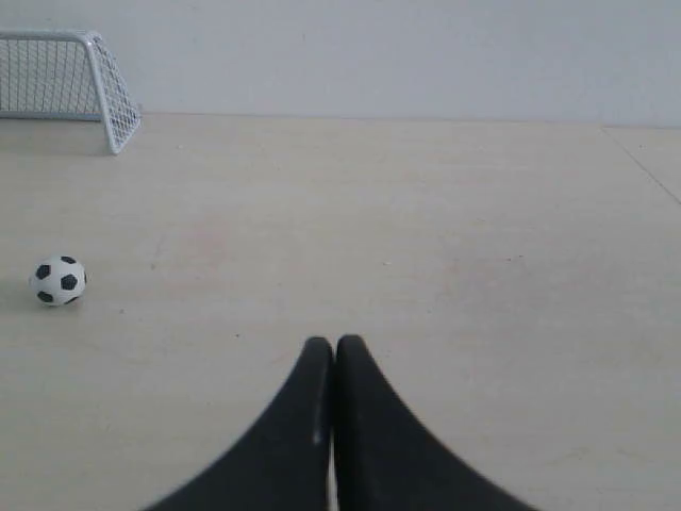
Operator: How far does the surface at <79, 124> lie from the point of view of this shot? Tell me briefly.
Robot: Around 63.2 centimetres.
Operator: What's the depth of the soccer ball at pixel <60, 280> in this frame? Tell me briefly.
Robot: 36.0 centimetres, roughly.
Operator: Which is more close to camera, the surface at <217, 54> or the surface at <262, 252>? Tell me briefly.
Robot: Looks like the surface at <262, 252>.
